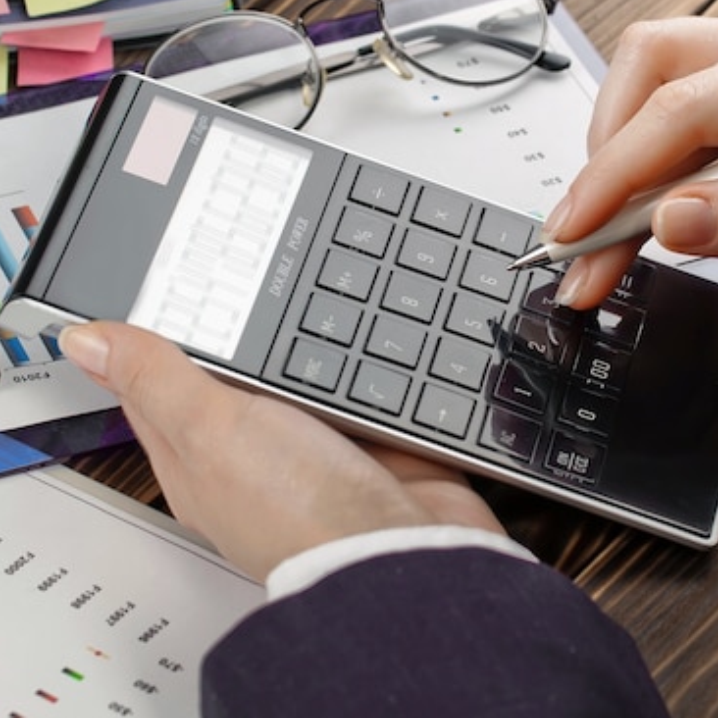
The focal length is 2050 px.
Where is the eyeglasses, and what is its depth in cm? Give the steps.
Position in the image: (389, 32)
Opposite edges: (150, 75), (554, 8)
Apparent size = √((554 − 150)² + (75 − 8)²) = 410 px
Actual size ≈ 12.3 cm
Distance from the camera = focal length × actual size / apparent size = 2050 × 12.3 / 410 = 61.5 cm
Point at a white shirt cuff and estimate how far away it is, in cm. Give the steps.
Position in the image: (379, 546)
Opposite edges: (271, 571), (528, 550)
Apparent size = √((528 − 271)² + (571 − 550)²) = 258 px
Actual size ≈ 6.0 cm
Distance from the camera = focal length × actual size / apparent size = 2050 × 6.0 / 258 = 47.7 cm
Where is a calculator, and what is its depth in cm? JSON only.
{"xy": [397, 308], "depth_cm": 53.7}
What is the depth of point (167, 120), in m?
0.547
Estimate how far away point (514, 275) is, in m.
0.548
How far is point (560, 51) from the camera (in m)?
0.618
